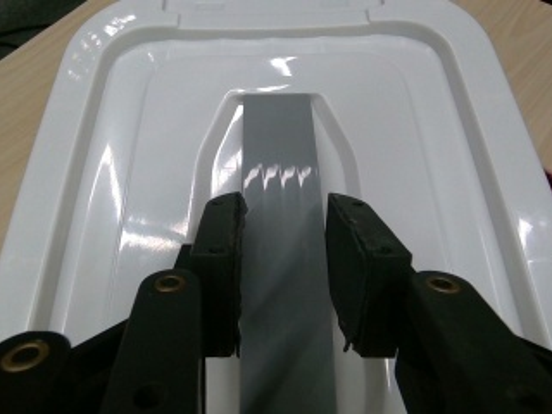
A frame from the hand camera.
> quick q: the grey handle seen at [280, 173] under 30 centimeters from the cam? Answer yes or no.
yes
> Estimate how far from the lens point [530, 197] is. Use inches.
6.3
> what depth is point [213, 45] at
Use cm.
20.4
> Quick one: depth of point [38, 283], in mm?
132
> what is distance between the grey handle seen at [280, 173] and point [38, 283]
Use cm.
9.8
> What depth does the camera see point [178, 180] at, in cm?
17.2
